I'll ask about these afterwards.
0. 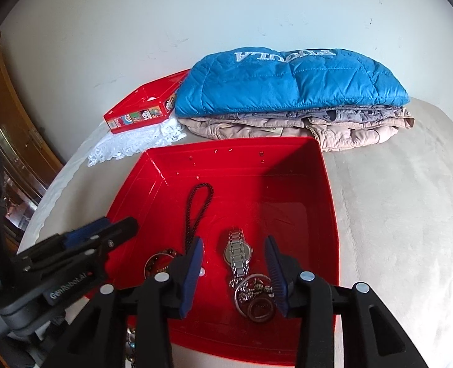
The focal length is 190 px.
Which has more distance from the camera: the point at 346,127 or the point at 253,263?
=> The point at 346,127
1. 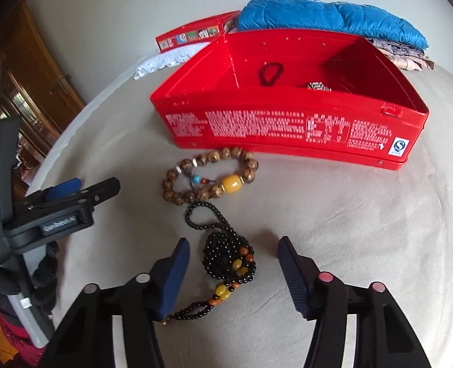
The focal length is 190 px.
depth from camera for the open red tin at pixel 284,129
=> 5.6 inches
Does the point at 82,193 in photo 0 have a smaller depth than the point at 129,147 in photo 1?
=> No
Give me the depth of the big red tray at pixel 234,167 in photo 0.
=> 11.0 inches
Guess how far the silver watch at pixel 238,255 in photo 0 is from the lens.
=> 7.6 inches
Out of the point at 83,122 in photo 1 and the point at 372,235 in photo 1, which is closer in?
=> The point at 372,235 in photo 1
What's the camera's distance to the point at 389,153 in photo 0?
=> 9.6 inches
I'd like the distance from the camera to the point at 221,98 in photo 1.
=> 5.4 inches
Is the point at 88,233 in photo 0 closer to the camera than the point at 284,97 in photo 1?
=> No
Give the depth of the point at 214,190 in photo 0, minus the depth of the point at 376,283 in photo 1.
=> 8.8 inches
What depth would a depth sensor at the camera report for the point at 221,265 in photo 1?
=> 4.7 inches
